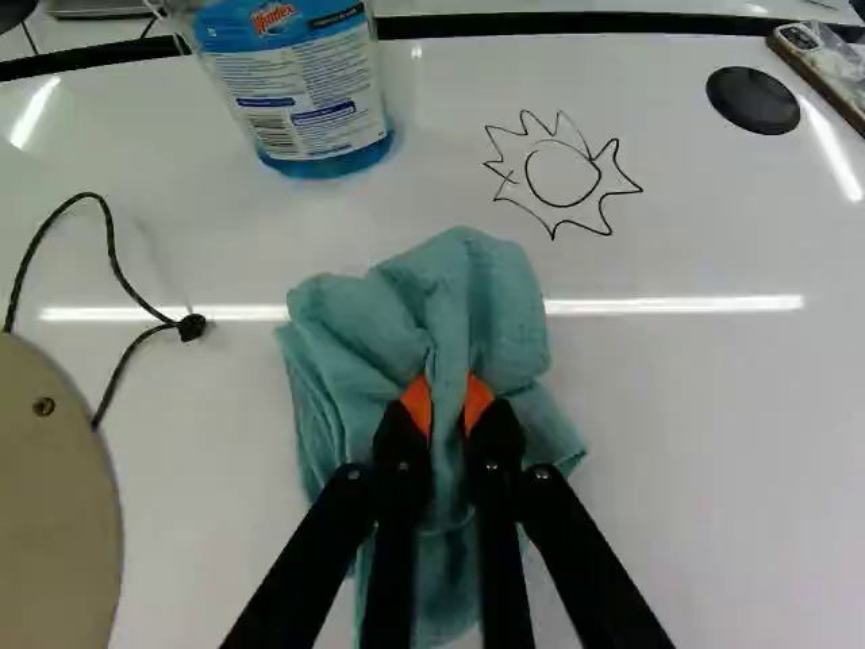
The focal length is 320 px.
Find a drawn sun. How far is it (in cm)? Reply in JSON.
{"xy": [562, 177], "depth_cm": 26.6}
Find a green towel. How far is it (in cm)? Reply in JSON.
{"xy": [468, 298], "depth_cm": 16.2}
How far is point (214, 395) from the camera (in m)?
0.213
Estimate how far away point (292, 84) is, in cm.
19.5
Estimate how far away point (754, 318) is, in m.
0.227
